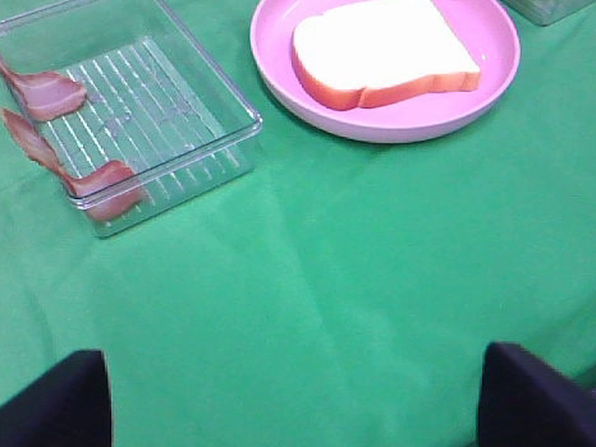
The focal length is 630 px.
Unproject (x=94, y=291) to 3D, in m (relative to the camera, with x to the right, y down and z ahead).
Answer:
(-0.127, 0.043, 0.393)

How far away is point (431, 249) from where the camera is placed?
41.7 centimetres

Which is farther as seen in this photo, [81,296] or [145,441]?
[81,296]

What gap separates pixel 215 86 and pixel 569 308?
28.1 centimetres

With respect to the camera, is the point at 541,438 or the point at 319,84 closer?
the point at 541,438

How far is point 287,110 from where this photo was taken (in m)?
0.490

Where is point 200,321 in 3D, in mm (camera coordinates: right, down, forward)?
(-60, 60, 383)

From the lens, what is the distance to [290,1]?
53.8cm

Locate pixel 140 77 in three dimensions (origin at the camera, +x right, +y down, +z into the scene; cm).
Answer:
(-12.6, -11.7, 50.5)

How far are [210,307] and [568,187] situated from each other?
0.870ft

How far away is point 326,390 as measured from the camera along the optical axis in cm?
36.0

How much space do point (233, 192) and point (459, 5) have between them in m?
0.266

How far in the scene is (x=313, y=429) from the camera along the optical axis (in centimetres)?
34.7

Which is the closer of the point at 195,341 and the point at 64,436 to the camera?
the point at 64,436

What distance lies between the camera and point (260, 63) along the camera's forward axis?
47.8 cm

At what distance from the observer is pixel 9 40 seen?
0.475 metres

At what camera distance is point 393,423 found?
352mm

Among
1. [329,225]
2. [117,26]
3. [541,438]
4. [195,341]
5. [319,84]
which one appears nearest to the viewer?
[541,438]

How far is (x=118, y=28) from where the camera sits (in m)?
0.516

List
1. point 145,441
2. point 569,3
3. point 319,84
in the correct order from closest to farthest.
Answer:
1. point 145,441
2. point 319,84
3. point 569,3

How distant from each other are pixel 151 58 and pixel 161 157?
0.363 ft

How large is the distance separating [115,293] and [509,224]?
26.4cm

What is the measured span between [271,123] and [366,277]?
5.90 inches
